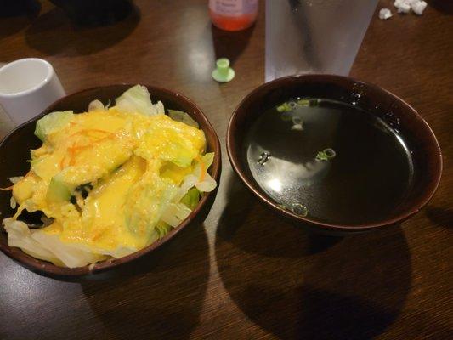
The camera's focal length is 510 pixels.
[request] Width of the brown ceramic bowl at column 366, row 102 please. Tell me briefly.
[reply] In reality, the brown ceramic bowl at column 366, row 102 is 12.4 cm wide.
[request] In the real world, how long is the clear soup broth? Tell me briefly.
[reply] The physical length of the clear soup broth comes to roughly 10.0 cm.
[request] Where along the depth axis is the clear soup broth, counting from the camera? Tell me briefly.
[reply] The z-distance from the camera to the clear soup broth is 29.6 cm.
